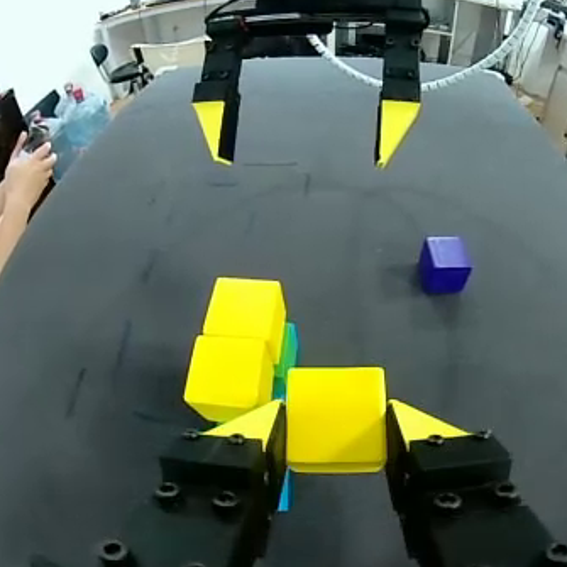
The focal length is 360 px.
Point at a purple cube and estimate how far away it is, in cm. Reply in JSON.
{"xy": [444, 254], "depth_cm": 24.9}
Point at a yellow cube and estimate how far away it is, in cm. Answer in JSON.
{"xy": [335, 405], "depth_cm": 10.5}
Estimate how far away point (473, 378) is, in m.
0.222
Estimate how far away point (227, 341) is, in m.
0.141
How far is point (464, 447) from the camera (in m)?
0.072
